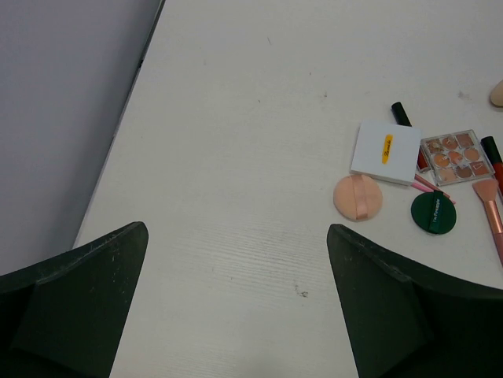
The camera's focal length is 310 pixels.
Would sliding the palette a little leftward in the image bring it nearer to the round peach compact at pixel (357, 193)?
yes
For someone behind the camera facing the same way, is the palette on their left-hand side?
no
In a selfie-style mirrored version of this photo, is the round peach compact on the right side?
no
